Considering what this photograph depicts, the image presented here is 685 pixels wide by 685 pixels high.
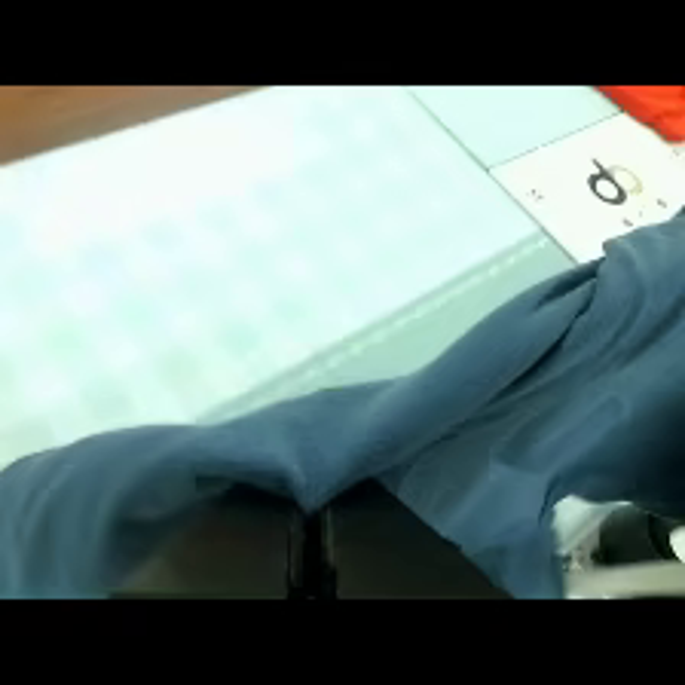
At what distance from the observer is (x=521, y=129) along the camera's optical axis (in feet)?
3.454

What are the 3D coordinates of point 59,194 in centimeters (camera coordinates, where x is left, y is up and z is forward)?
(28.0, 17.3, 79.3)

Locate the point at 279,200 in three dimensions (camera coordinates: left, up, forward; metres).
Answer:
(0.047, 0.183, 0.872)

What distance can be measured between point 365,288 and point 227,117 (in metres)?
0.286

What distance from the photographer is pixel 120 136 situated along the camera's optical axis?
85.7cm

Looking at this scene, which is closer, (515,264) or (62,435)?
(62,435)

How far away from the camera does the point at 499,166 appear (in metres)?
1.001

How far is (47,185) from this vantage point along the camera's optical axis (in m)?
0.793

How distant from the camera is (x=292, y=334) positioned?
0.787 meters

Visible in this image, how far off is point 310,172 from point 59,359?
0.389 m

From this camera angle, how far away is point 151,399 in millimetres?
707

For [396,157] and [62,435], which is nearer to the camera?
[62,435]

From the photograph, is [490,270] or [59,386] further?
[490,270]

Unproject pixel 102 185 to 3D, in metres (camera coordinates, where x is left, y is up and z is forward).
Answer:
(0.240, 0.188, 0.815)

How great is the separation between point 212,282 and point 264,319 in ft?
0.227

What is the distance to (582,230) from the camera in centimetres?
98.1

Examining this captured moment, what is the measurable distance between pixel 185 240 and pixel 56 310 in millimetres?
162

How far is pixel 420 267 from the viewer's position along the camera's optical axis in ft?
2.883

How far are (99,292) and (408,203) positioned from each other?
401 millimetres

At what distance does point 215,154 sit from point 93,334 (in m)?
0.289

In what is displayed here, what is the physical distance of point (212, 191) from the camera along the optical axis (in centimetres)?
85.2
